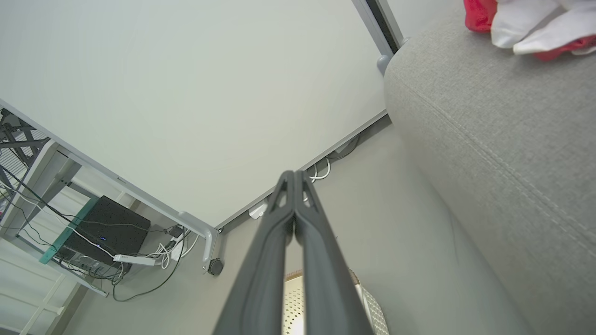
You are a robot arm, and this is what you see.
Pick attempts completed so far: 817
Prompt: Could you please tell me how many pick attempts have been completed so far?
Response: So far, 817 pick attempts have been completed.

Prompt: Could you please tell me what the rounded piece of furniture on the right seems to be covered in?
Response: It seems to be covered in woven fabric.

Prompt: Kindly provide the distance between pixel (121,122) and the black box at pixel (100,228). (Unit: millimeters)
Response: 1355 millimetres.

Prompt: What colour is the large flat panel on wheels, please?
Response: The panel is white.

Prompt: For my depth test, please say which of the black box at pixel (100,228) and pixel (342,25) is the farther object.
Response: The black box at pixel (100,228).

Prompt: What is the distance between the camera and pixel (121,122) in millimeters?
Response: 704 millimetres.

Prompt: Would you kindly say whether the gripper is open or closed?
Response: It is closed.

